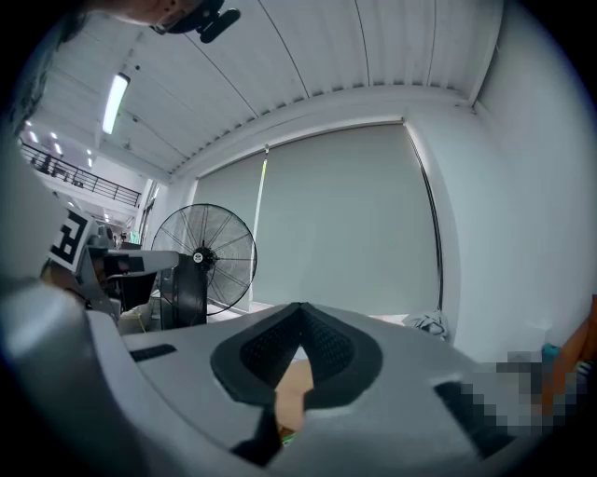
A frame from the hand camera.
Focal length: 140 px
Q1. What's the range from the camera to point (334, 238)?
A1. Approx. 1.22m.

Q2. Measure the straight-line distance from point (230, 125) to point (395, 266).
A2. Approx. 2.75m.

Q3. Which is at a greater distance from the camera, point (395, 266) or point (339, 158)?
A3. Point (339, 158).

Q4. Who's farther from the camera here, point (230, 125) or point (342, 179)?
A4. Point (230, 125).

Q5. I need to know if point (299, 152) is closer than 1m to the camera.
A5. Nope.

